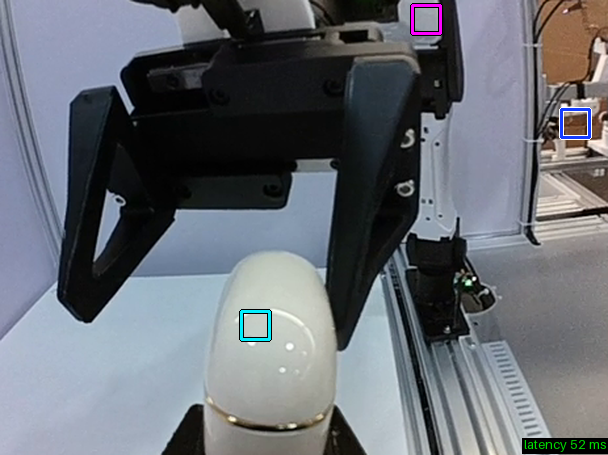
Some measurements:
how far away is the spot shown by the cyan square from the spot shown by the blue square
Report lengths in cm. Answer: That's roughly 149.1 cm.
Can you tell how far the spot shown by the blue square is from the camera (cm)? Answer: Around 122.7 cm.
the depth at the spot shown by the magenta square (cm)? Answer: Its depth is about 40.2 cm.
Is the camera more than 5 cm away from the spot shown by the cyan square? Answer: Yes
